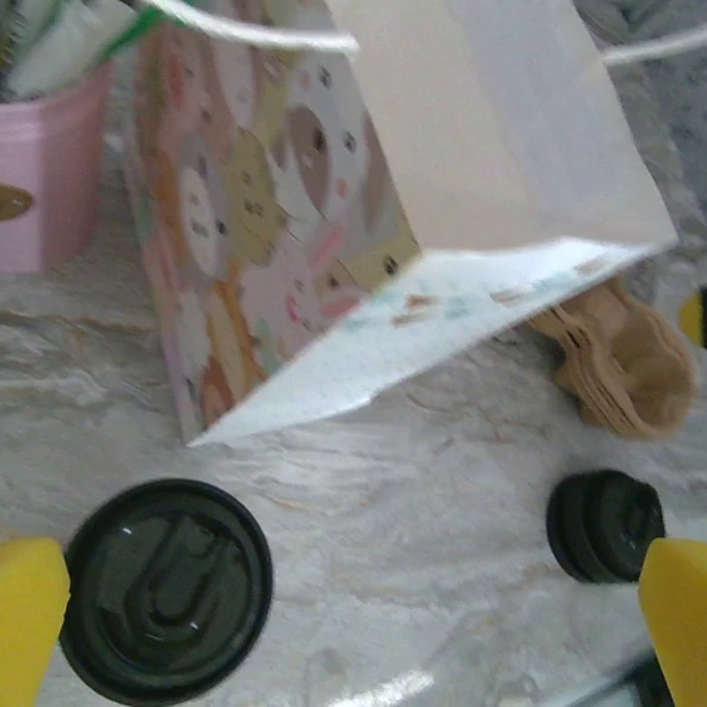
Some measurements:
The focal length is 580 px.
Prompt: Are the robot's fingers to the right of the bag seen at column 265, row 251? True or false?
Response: true

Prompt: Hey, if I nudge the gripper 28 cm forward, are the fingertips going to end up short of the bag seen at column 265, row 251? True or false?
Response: false

